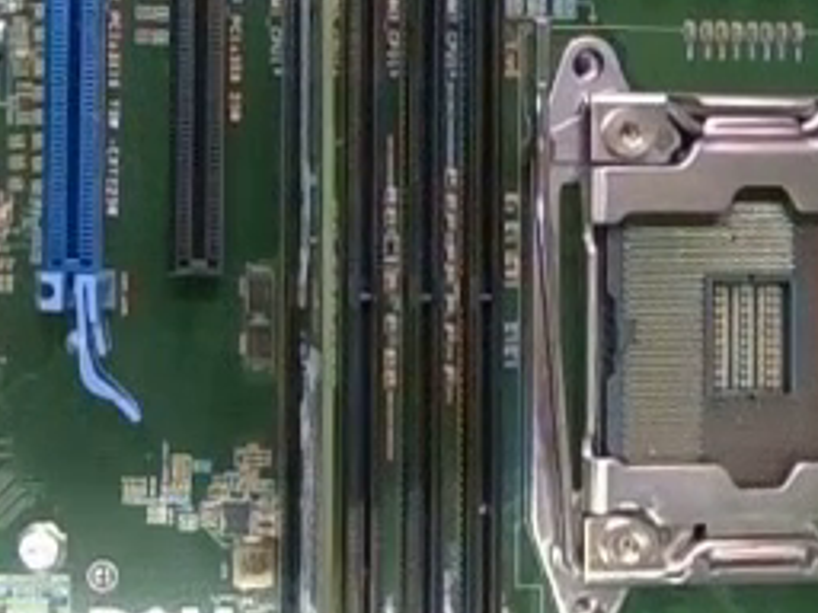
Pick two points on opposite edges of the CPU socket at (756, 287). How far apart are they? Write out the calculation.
Physical size: about 8.3 cm
Edges: (753, 96), (763, 578)
Size in pixels = sqrt((763 - 753)^2 + (578 - 96)^2) = 482 px
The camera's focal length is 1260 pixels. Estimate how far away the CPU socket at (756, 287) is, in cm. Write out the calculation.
Distance from the camera = focal length * physical size / size in pixels = 1260 * 8.3 / 482 = 21.7 cm
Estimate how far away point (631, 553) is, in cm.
21.3
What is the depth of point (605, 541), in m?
0.213
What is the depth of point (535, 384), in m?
0.216
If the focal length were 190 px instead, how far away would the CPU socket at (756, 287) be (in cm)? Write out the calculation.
Distance from the camera = focal length * physical size / size in pixels = 190 * 8.3 / 482 = 3.3 cm
